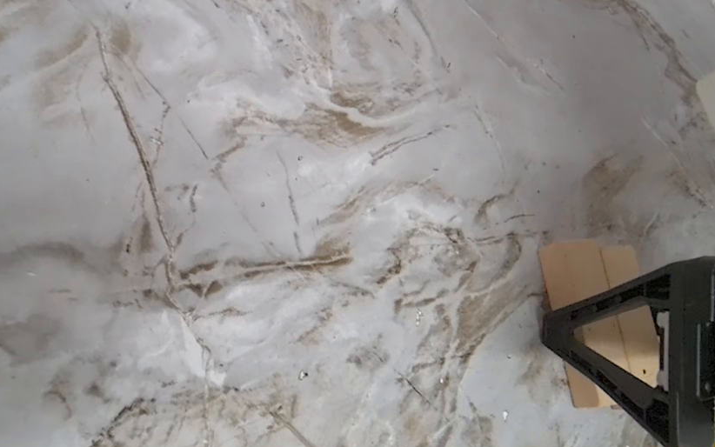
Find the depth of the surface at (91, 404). 19.1 cm
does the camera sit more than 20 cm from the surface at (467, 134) Yep
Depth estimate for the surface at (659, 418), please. 25.5 cm
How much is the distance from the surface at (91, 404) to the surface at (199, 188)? 9.1 cm
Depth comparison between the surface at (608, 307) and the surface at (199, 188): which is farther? The surface at (608, 307)
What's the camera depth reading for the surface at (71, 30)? 22.7 cm
